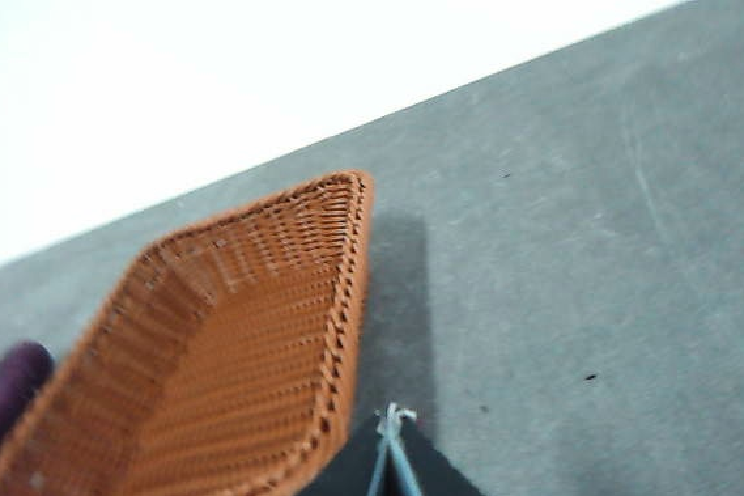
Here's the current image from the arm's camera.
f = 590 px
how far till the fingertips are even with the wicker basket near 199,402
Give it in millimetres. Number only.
200
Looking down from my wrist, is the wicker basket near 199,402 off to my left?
yes
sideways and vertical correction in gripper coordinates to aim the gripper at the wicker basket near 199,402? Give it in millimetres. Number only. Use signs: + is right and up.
-118, -109
